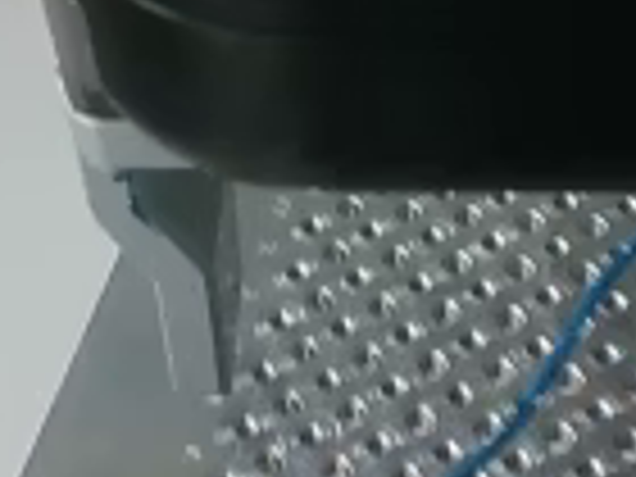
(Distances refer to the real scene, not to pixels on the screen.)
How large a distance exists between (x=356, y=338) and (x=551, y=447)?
0.069 meters

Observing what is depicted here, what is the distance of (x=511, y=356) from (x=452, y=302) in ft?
0.093

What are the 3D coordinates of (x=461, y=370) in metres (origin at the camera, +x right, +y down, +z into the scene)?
(0.042, 0.039, 0.403)

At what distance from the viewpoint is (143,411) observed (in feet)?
1.350

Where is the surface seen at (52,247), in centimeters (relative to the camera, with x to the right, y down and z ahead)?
(-28.1, 1.0, 147.2)

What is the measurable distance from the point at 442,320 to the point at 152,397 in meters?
0.091

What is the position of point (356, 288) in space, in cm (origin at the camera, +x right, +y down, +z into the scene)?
(1.2, 1.6, 43.2)

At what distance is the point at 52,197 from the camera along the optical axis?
4.989ft

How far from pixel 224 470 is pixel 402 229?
4.02 inches

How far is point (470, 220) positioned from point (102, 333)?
0.123 m

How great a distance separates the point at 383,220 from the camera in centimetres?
44.9

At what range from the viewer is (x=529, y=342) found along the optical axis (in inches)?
16.00

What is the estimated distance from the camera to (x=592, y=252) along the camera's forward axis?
1.398 ft

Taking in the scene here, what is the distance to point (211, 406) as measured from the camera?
0.408 metres

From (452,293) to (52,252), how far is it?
109.1 cm

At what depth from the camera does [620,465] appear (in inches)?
14.69

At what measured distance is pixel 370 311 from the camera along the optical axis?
1.395 ft

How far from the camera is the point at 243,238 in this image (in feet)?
1.483
